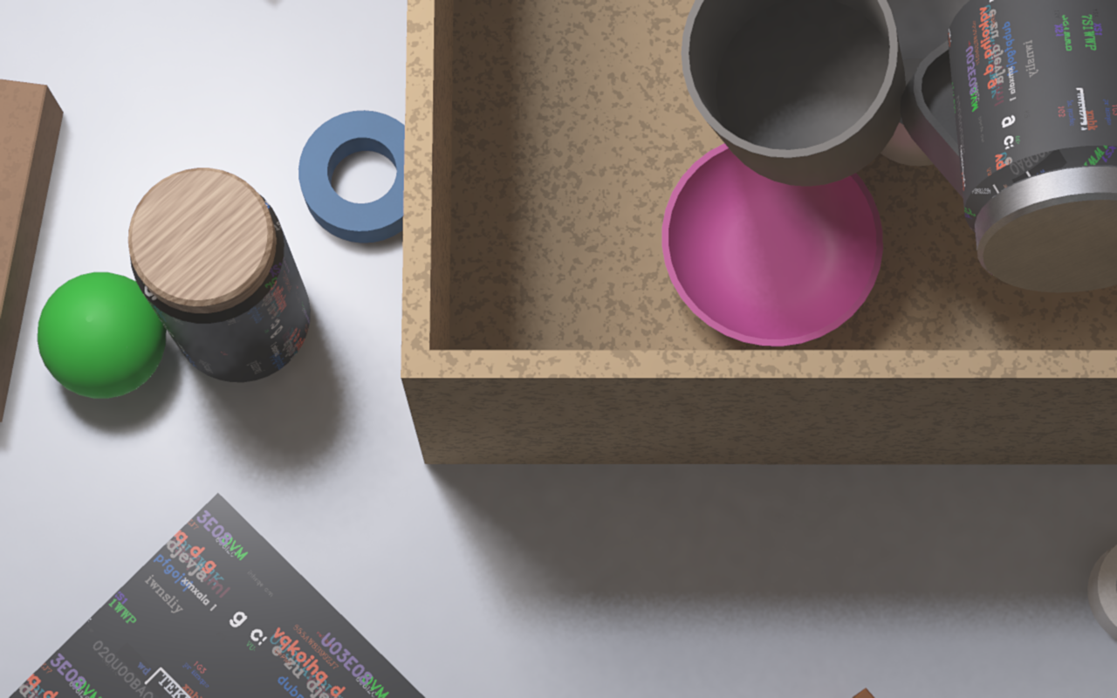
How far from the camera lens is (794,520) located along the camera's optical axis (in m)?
1.006

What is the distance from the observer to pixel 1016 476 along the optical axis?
101.2cm

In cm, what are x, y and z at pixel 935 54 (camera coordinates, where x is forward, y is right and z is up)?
(92.3, 15.6, 12.2)

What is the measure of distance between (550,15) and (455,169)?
8.9cm

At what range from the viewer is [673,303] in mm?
1028

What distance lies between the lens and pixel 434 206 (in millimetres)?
885

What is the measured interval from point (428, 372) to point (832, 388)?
0.515ft

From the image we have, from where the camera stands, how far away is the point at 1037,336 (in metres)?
1.025

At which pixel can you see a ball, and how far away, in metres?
[100, 335], 0.968 metres

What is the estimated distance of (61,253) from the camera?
1.035m

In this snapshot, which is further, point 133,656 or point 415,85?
point 133,656

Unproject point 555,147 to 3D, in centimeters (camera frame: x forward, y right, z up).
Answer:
(104.6, -0.1, 9.4)

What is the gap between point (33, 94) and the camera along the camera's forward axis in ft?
3.328

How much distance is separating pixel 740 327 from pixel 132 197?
0.290m

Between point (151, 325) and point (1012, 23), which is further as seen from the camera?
point (151, 325)

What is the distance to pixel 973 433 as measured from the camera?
0.946 metres

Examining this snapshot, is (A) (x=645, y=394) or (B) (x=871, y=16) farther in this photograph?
(B) (x=871, y=16)

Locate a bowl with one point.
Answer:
[770,250]

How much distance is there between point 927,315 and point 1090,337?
0.075 metres
